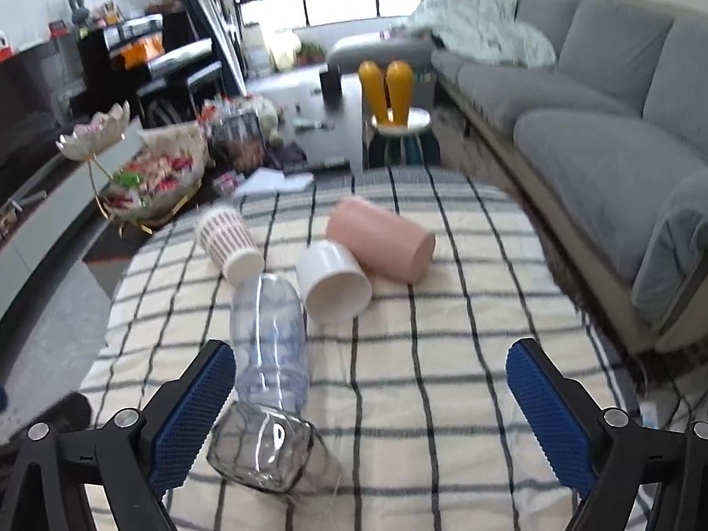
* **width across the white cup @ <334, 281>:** 6.3 cm.
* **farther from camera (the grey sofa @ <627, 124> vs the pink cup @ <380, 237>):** The grey sofa.
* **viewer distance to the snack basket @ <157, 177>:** 70.7 cm.
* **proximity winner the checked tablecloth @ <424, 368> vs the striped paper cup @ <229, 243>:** The checked tablecloth.
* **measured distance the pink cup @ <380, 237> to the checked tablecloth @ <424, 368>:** 14.0 cm.
